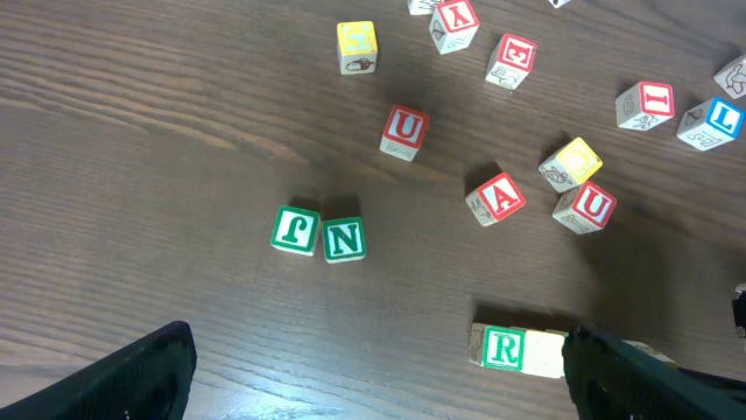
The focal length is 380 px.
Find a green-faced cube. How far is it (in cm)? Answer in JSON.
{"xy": [296, 223], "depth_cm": 27.3}
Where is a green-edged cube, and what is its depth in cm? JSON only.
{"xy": [495, 343], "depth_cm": 26.9}
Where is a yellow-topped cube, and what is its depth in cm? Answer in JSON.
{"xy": [574, 163], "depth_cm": 30.2}
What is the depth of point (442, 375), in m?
0.29
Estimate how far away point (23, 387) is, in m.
0.26
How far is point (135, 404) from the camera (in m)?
0.08
